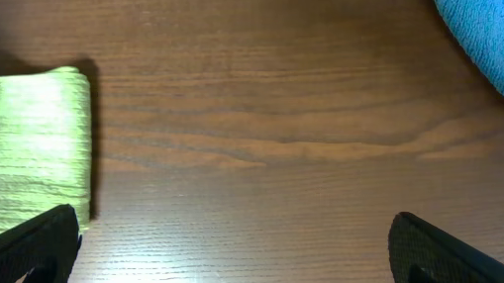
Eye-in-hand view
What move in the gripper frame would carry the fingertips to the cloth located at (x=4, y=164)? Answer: Left: 0.199 metres, down: 0.082 metres and forward: 0.162 metres
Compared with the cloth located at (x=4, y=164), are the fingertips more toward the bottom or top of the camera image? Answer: Bottom
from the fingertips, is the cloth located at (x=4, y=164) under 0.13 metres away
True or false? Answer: False
